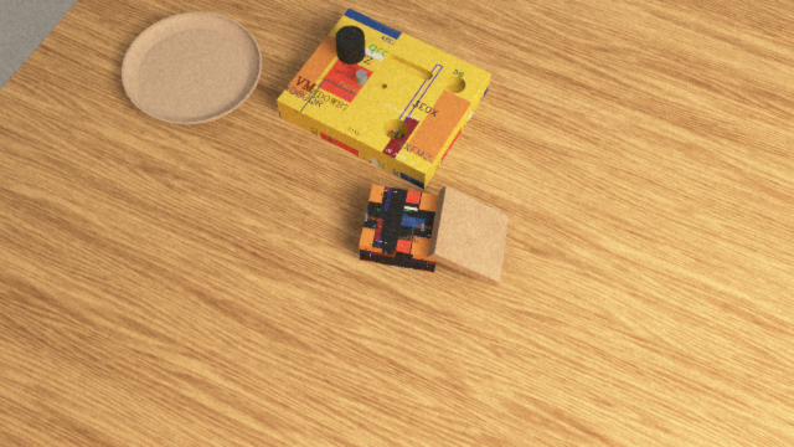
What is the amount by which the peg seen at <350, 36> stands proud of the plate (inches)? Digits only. 1
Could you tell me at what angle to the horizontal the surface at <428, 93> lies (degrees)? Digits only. 0
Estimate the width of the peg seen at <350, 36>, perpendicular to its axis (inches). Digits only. 1
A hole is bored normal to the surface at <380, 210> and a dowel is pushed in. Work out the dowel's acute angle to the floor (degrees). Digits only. 90
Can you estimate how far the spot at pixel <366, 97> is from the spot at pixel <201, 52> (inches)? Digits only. 8
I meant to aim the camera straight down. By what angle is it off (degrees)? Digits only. 28
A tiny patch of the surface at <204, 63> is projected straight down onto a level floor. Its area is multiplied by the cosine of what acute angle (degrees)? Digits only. 0
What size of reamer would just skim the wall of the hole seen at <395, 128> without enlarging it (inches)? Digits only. 1
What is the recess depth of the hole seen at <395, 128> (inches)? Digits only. 1
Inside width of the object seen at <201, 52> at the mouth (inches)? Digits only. 6
